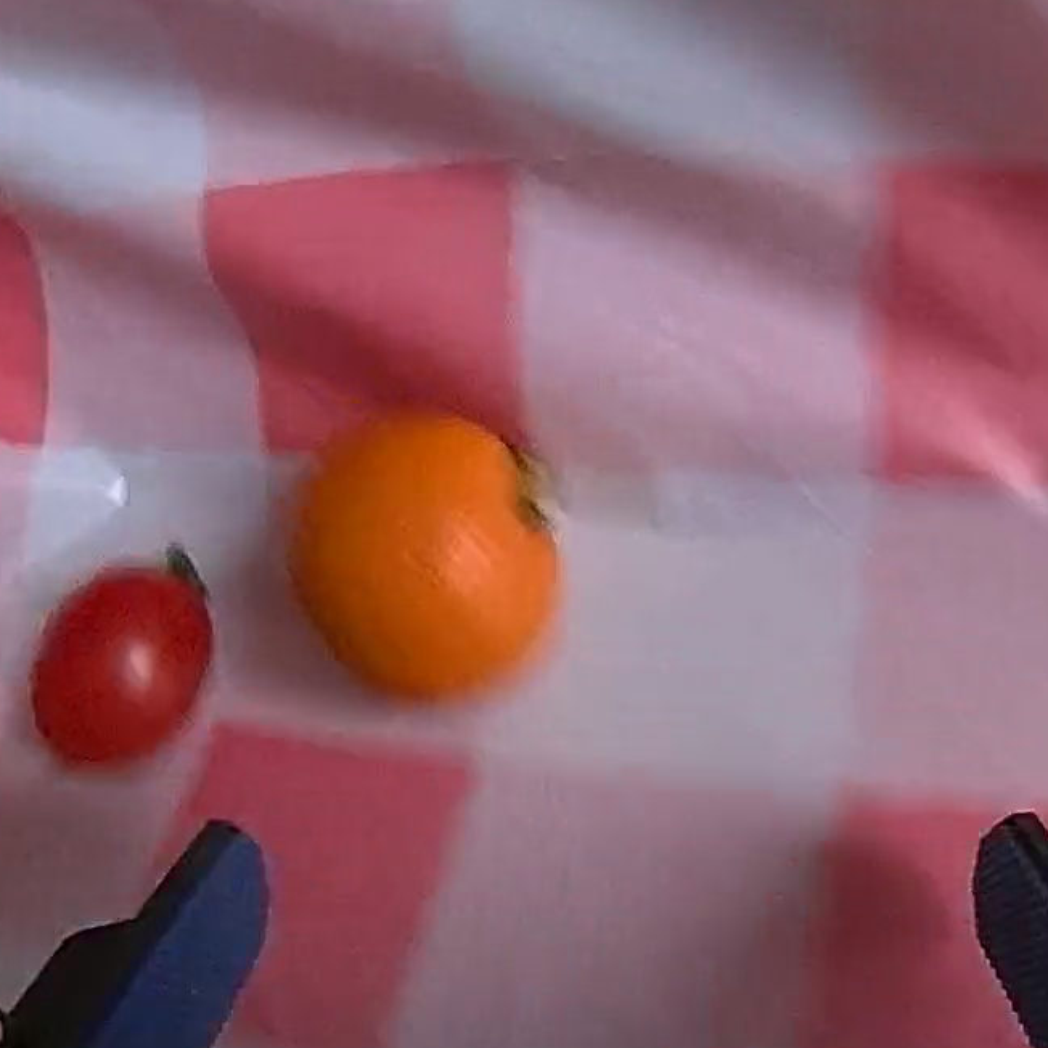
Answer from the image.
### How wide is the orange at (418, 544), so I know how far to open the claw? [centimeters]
3.9 cm.

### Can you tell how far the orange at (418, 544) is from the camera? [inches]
5.4 in.

